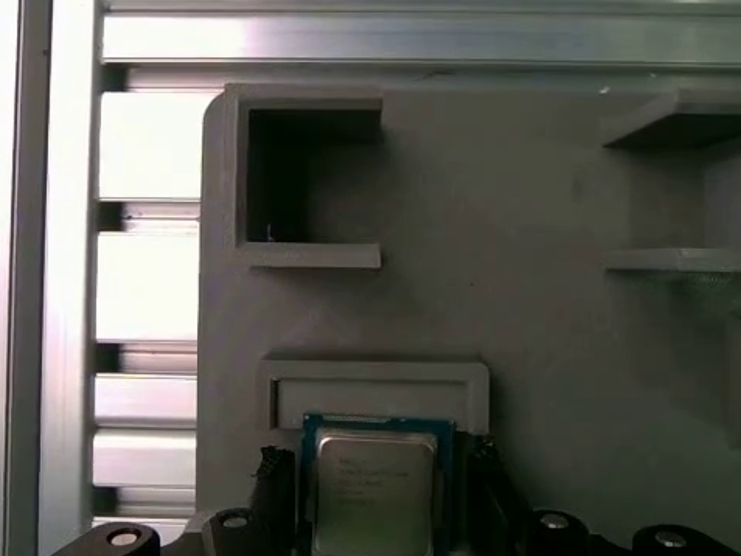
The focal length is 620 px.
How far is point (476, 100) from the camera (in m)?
0.166
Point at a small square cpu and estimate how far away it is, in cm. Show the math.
Position in the image: (375, 472)
Endpoints: (306, 488), (449, 494)
Size in pixels = sqrt((449 - 306)^2 + (494 - 488)^2) = 143 px
Physical size: about 3.5 cm
Depth = focal length * physical size / size in pixels = 620 * 3.5 / 143 = 15.2 cm
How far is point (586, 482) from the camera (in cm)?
16.2
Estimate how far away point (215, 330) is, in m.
0.166
